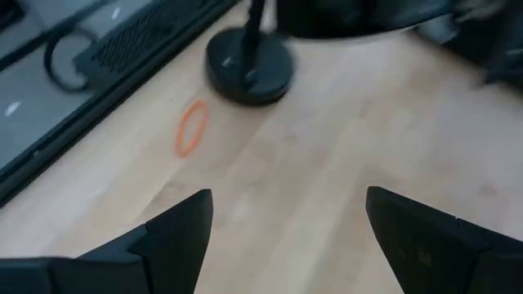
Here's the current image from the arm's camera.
Query: I need to know whether the black stand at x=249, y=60 is less than 0.4 metres from the hand's fingertips.
[a] No [b] Yes
Result: b
